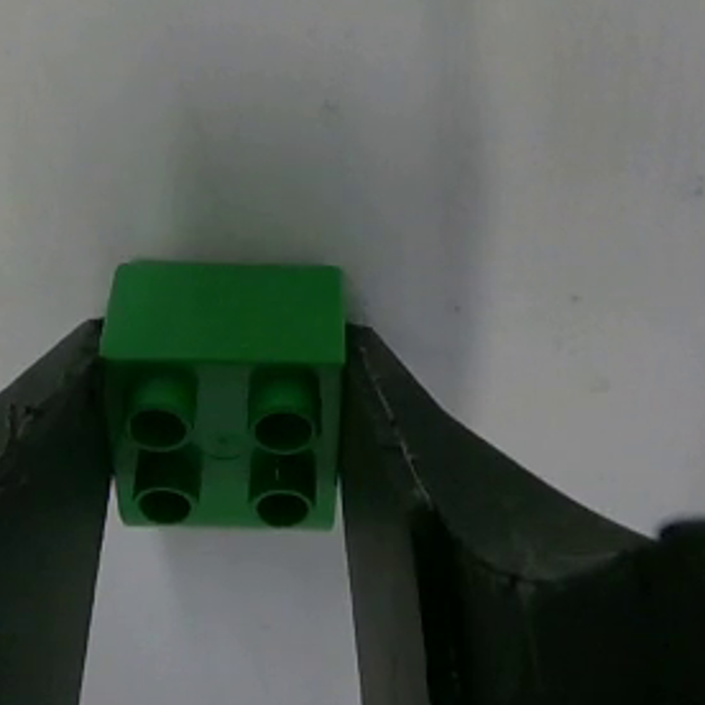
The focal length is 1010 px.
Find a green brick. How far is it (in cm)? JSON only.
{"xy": [226, 353], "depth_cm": 13.0}
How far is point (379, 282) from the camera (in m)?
0.147
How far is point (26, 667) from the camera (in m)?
0.092
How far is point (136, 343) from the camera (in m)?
0.132
